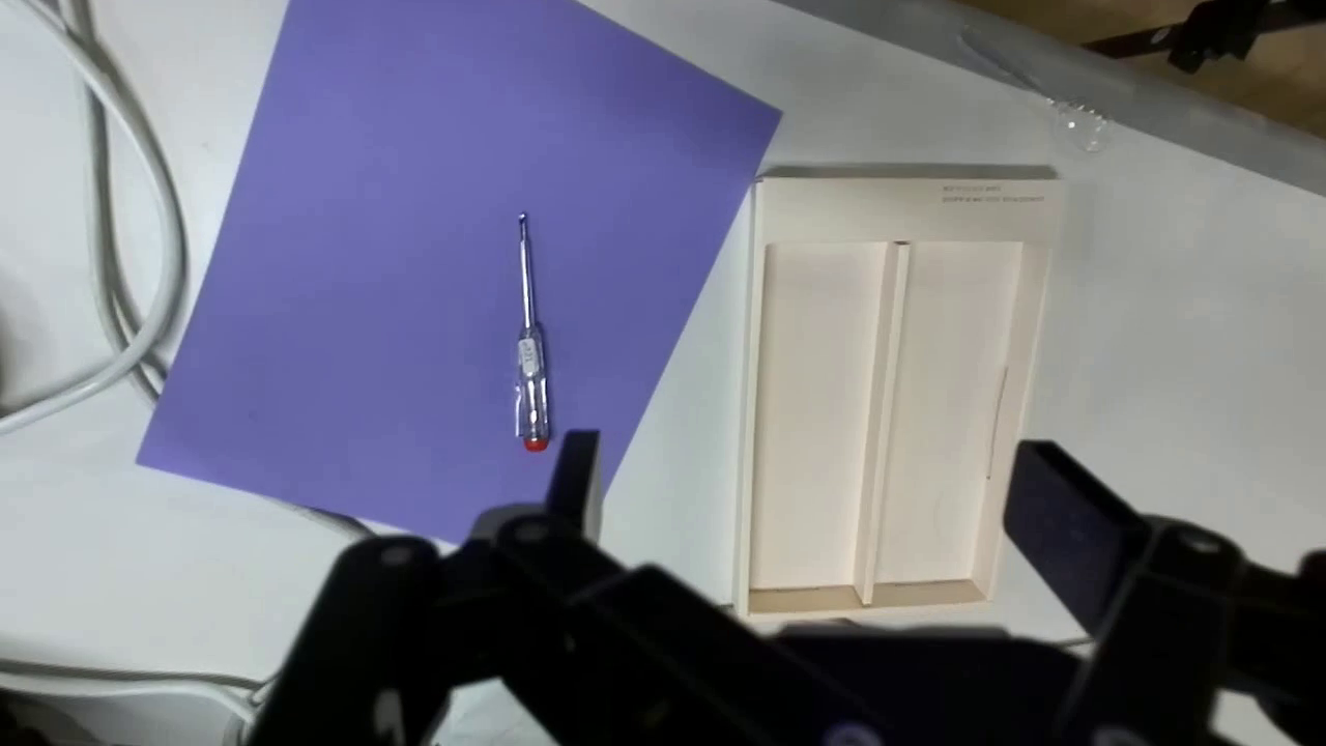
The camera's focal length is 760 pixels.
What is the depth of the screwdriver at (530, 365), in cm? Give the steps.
Actual size ≈ 14.2 cm
Opposite edges: (521, 213), (535, 450)
Size in pixels = √((535 − 521)² + (450 − 213)²) = 237 px
Distance from the camera = focal length × actual size ÷ size in pixels = 760 × 14.2 ÷ 237 = 45.5 cm
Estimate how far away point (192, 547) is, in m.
0.47
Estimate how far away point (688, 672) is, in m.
0.08
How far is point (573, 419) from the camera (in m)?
0.47
